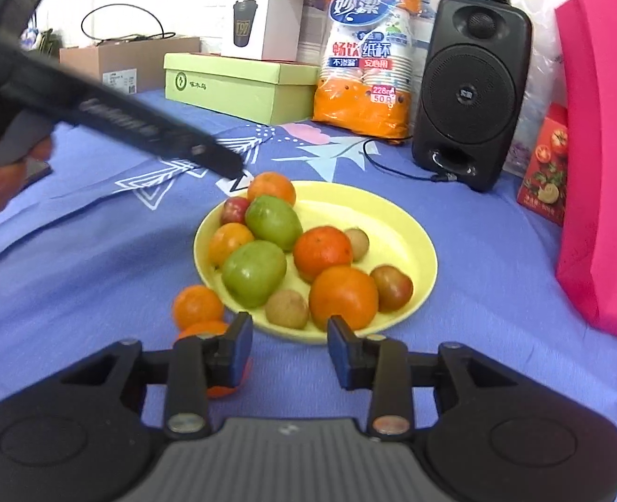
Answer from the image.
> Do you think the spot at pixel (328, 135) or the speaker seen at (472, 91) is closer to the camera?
the speaker seen at (472, 91)
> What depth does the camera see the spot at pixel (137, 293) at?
21.8 centimetres
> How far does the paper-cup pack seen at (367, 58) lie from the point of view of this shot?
45.3 centimetres
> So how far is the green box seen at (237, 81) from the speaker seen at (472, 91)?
34.5 centimetres
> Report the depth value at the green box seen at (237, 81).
49.6 centimetres
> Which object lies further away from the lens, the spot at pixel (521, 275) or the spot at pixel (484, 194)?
the spot at pixel (484, 194)
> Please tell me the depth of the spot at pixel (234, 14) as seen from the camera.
50.7 centimetres
